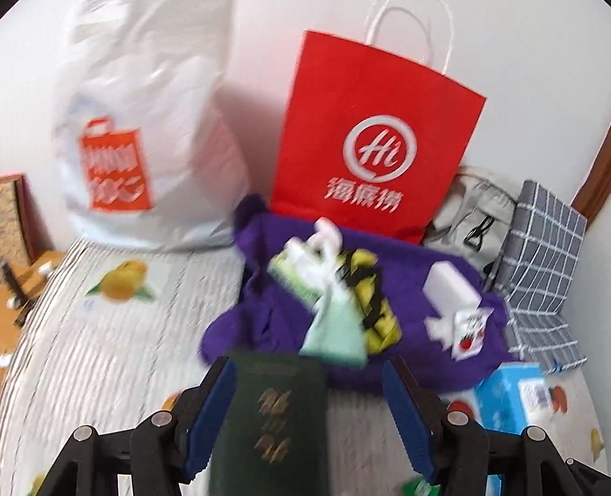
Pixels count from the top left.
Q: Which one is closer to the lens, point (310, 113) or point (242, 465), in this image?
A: point (242, 465)
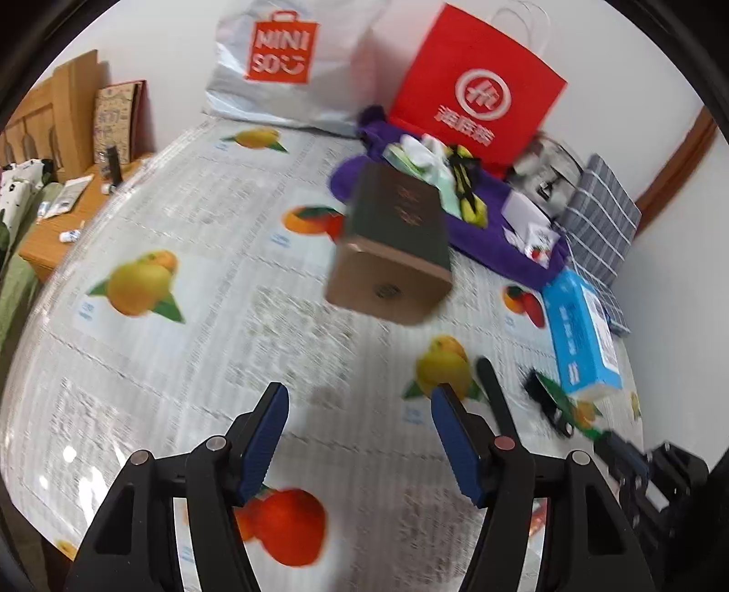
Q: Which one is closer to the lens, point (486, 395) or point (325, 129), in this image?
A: point (486, 395)
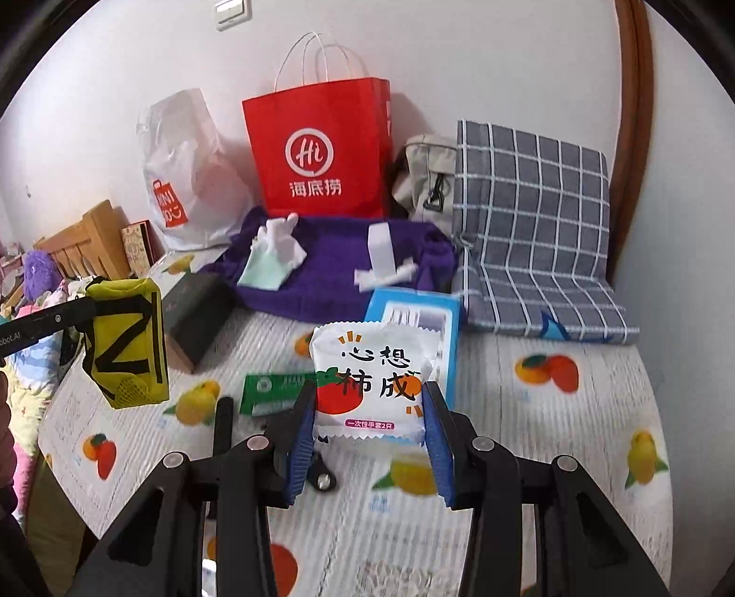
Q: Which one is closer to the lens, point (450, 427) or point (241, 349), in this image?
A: point (450, 427)
